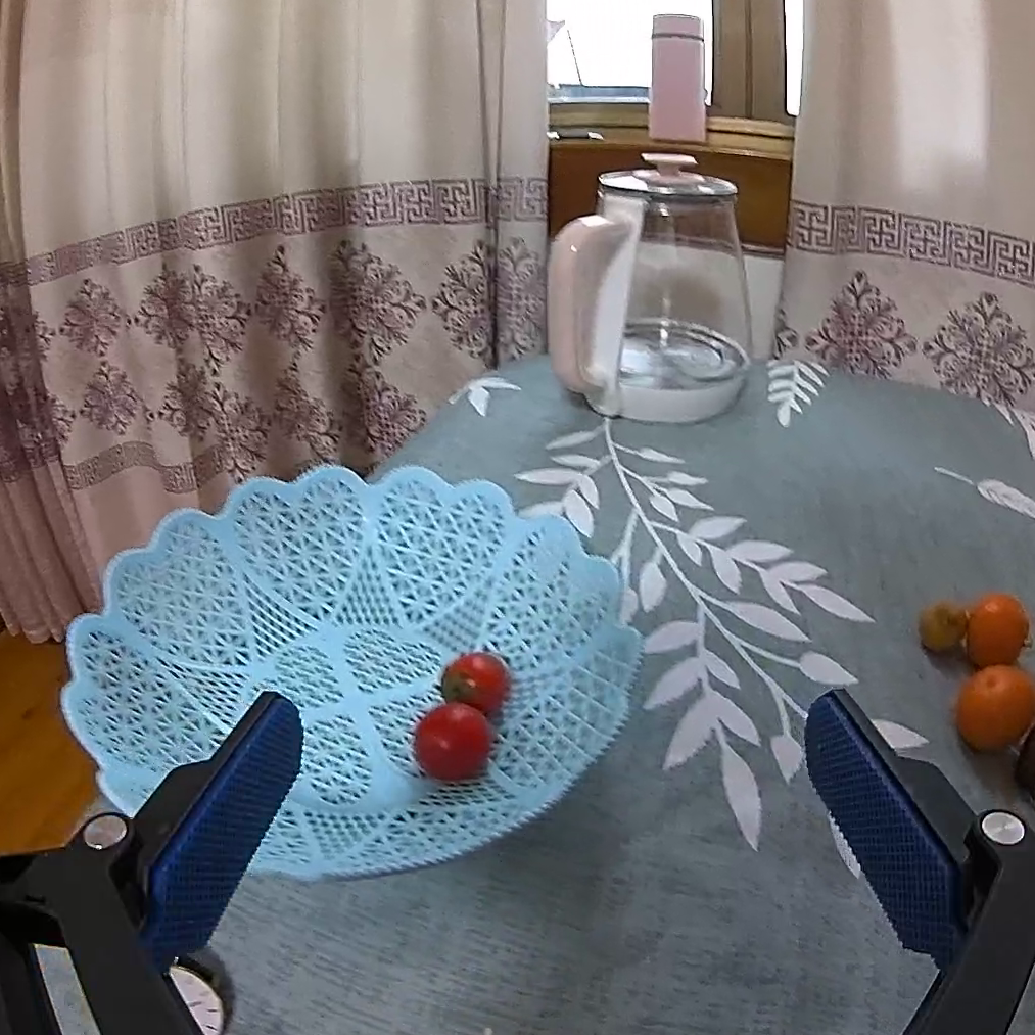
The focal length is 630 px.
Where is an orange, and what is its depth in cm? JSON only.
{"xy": [994, 708], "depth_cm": 20.9}
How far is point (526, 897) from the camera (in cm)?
18.2
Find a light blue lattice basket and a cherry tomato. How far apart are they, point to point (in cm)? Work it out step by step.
Light blue lattice basket: at (330, 587), depth: about 29.4 cm
Cherry tomato: at (455, 736), depth: about 21.3 cm
Difference across the image: about 8.6 cm
Depth difference = 29.4 - 21.3 = 8.1 cm
Total distance = sqrt(difference across the image^2 + depth difference^2) = sqrt(8.6^2 + 8.1^2) = 11.8 cm
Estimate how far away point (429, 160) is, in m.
0.588
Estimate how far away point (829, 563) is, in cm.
33.3
